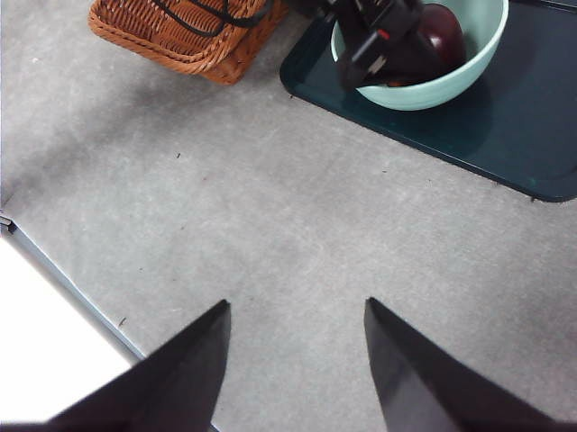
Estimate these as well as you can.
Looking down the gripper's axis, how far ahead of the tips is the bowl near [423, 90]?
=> Approx. 0.170 m
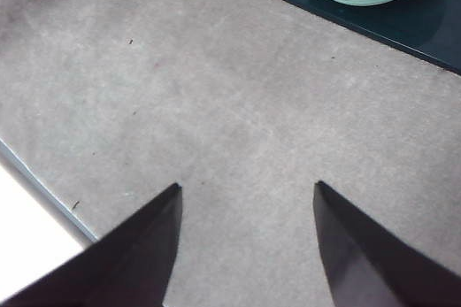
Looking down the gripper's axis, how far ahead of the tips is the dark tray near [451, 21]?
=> Approx. 0.193 m
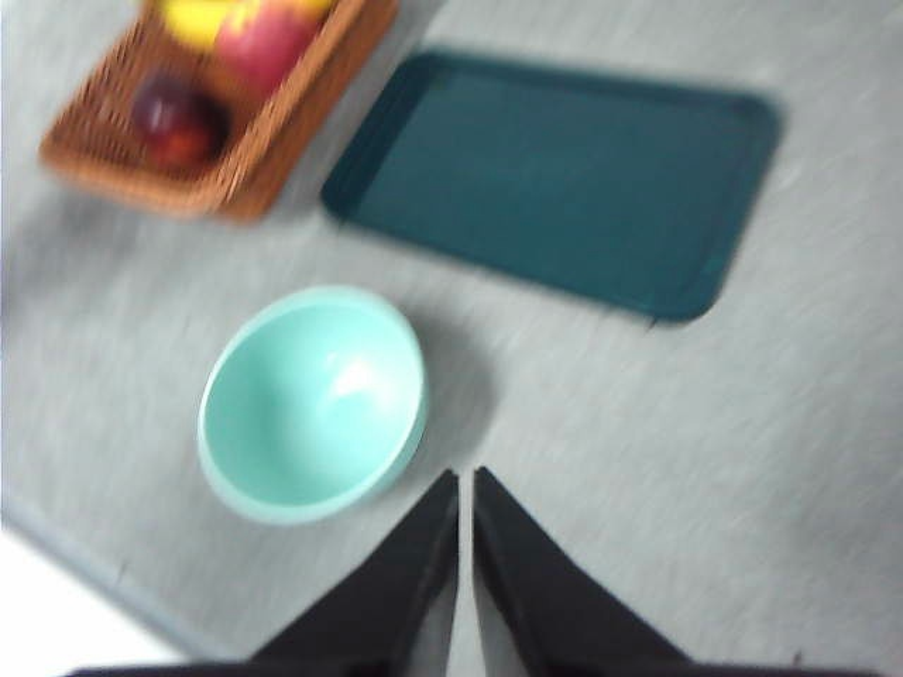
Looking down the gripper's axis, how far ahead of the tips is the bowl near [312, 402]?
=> Approx. 0.234 m
